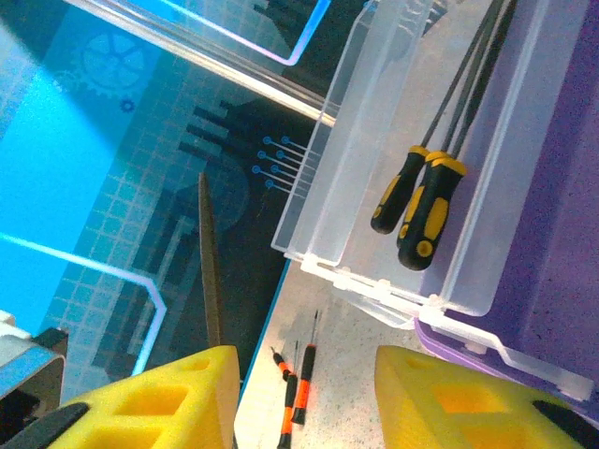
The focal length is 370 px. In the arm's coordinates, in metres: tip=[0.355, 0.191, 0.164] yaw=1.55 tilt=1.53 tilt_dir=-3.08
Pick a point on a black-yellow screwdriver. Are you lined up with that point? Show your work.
Black-yellow screwdriver: pixel (425, 220)
Going straight down, the gripper lands: right of the image
Error right in the image ≈ 0.014 m (as if seen from straight overhead; perspective puts the point's pixel left of the landing spot)
Error up in the image ≈ 0.100 m
Image right, in the arm's axes = (cos(yaw), sin(yaw)) = (cos(1.55), sin(1.55)) = (0.021, 1.000)
Image up, in the arm's axes = (-sin(yaw), cos(yaw)) = (-1.000, 0.021)
Move = error right × image right + error up × image up = 0.014 × (0.021, 1.000) + 0.100 × (-1.000, 0.021) = (-0.100, 0.016) m
Goal = tip + move = (0.355, 0.191) + (-0.100, 0.016) = (0.255, 0.207) m
Length of the move = √((-0.100)² + 0.016²) = 0.101 m
Lined up (within 0.02 m)? 0.101 ≥ 0.02, so no
